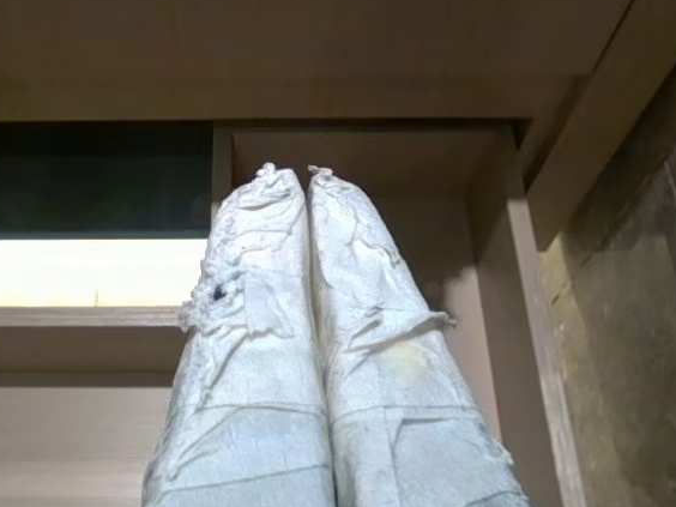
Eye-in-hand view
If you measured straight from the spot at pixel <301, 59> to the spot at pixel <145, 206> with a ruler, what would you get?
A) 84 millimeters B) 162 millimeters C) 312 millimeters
C) 312 millimeters
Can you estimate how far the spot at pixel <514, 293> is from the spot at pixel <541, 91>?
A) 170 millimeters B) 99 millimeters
A) 170 millimeters
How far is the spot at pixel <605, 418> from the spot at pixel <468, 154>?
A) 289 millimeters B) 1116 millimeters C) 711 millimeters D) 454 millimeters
A) 289 millimeters
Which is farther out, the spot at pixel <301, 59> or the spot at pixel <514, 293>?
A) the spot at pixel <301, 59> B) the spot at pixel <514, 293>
B) the spot at pixel <514, 293>
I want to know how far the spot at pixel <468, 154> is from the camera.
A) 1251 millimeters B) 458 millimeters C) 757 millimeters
C) 757 millimeters
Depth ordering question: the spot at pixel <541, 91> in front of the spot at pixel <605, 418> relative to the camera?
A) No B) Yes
B) Yes
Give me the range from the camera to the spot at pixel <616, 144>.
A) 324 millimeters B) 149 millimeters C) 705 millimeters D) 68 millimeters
C) 705 millimeters
